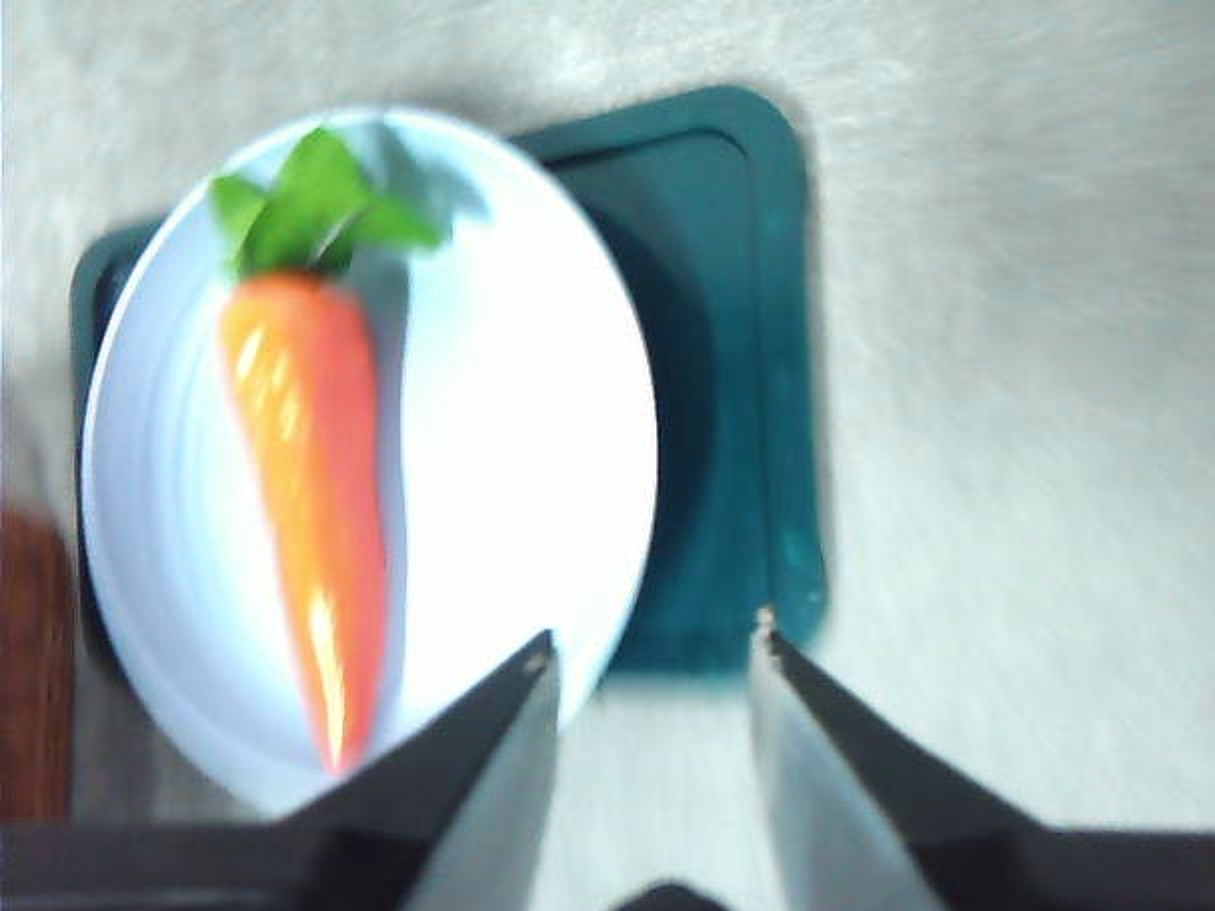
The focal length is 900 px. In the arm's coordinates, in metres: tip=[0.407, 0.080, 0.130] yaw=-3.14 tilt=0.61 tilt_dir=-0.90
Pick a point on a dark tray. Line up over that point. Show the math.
Dark tray: at (687, 181)
Where the gripper would land: (836, 638)
Error right in the image ≈ -0.035 m
Error up in the image ≈ 0.118 m
Image right, in the arm's axes = (cos(yaw), sin(yaw)) = (cos(-3.14), sin(-3.14)) = (-1.000, -0.002)
Image up, in the arm's axes = (-sin(yaw), cos(yaw)) = (0.002, -1.000)
Move = error right · image right + error up · image up = -0.035 · (-1.000, -0.002) + 0.118 · (0.002, -1.000) = (0.035, -0.118) m
Target = tip + move = (0.407, 0.080) + (0.035, -0.118) = (0.442, -0.038) m
Distance to move = √(0.035² + (-0.118)²) = 0.123 m
Lined up before moving (within 0.02 m)? 0.123 ≥ 0.02, so no
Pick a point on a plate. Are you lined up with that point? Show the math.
Plate: at (517, 449)
Where the gripper would land: (836, 638)
Error right in the image ≈ -0.087 m
Error up in the image ≈ 0.049 m
Image right, in the arm's axes = (cos(yaw), sin(yaw)) = (cos(-3.14), sin(-3.14)) = (-1.000, -0.002)
Image up, in the arm's axes = (-sin(yaw), cos(yaw)) = (0.002, -1.000)
Move = error right · image right + error up · image up = -0.087 · (-1.000, -0.002) + 0.049 · (0.002, -1.000) = (0.087, -0.049) m
Target = tip + move = (0.407, 0.080) + (0.087, -0.049) = (0.494, 0.031) m
Distance to move = √(0.087² + (-0.049)²) = 0.100 m
Lined up (within 0.02 m)? 0.100 ≥ 0.02, so no
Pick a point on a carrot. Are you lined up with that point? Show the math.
Carrot: at (295, 331)
Where the gripper would land: (836, 638)
Error right in the image ≈ -0.131 m
Error up in the image ≈ 0.077 m
Image right, in the arm's axes = (cos(yaw), sin(yaw)) = (cos(-3.14), sin(-3.14)) = (-1.000, -0.002)
Image up, in the arm's axes = (-sin(yaw), cos(yaw)) = (0.002, -1.000)
Move = error right · image right + error up · image up = -0.131 · (-1.000, -0.002) + 0.077 · (0.002, -1.000) = (0.131, -0.077) m
Target = tip + move = (0.407, 0.080) + (0.131, -0.077) = (0.538, 0.003) m
Distance to move = √(0.131² + (-0.077)²) = 0.152 m
Lined up (within 0.02 m)? 0.152 ≥ 0.02, so no
